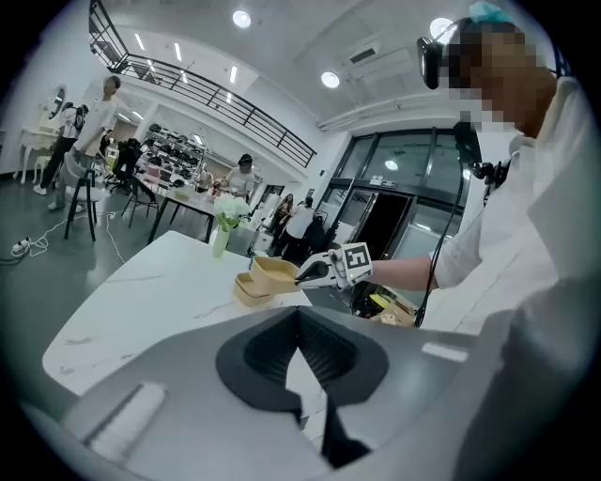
Any held container in view? Return a boolean. Answer: true
depth from camera for the spot at (359, 111)
Use centimetres. Tell me briefly. Answer: 298 cm, roughly.
Estimate the camera's range to the spot at (381, 141). Use centimetres. Tell me briefly. Answer: Looks like 314 cm.
